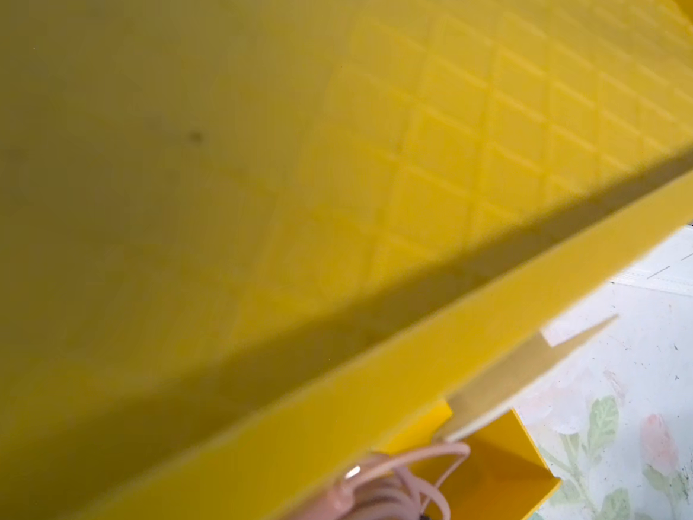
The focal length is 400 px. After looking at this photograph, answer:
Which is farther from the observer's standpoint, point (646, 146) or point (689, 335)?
point (689, 335)

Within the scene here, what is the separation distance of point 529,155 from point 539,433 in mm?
281

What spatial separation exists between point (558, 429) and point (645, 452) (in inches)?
3.70

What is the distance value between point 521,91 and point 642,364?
0.384 meters

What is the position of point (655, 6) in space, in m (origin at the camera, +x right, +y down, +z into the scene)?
(0.073, -0.056, 0.088)

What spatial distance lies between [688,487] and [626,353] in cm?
11.7

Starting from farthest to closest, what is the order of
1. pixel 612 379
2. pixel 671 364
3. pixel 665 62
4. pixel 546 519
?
1. pixel 671 364
2. pixel 612 379
3. pixel 546 519
4. pixel 665 62

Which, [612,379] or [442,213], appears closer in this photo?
[442,213]

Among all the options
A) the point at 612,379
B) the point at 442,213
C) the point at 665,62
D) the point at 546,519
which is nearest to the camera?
the point at 442,213

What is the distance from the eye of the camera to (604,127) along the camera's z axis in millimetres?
68

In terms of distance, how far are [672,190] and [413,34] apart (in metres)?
0.048

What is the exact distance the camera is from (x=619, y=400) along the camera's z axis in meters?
0.303

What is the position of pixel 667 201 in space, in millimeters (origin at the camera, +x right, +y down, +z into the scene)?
(52, -9, 57)

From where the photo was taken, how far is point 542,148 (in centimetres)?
6.0

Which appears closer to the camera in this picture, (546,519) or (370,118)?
(370,118)

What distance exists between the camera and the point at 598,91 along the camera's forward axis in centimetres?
7.1

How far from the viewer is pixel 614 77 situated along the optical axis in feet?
0.244

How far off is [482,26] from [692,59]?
0.193ft

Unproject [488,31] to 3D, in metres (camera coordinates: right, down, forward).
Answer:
(0.024, -0.036, 0.068)

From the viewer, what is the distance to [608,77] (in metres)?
0.074

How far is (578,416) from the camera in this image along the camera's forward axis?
28.7cm

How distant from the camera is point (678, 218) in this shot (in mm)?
58

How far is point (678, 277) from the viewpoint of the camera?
352 millimetres
